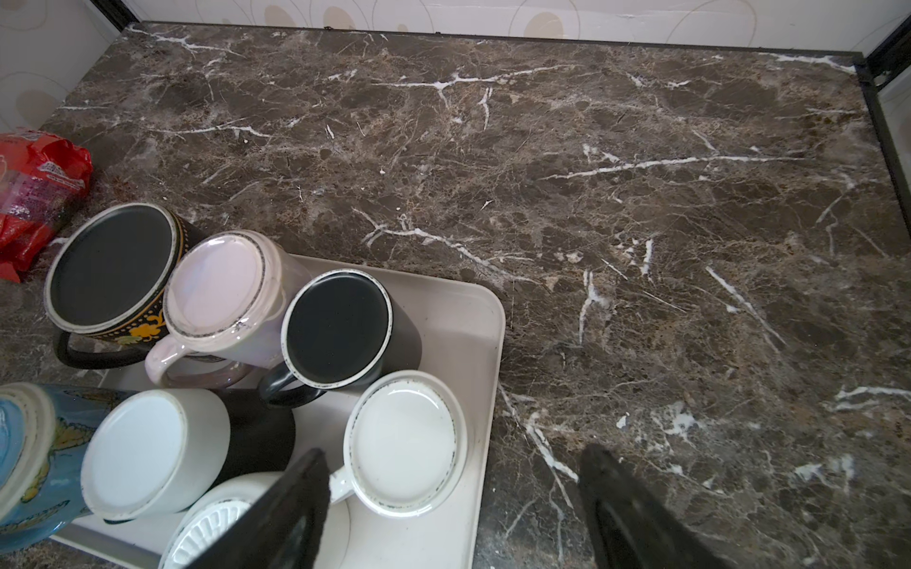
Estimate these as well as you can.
Question: If you convert top-origin pixel y to y-up coordinates using y' = height - y, which has the smaller y', the white ceramic mug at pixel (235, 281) or the handle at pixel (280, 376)?
Answer: The handle.

Question: In a Cartesian frame with y pointing up over the image, would subtracting the y of the white ceramic mug from the y of the handle give a negative or positive number?
Answer: Negative.

Question: If the gripper moves left in the camera's view, relative to the handle is it heading toward it or away from it?
Answer: Toward it.

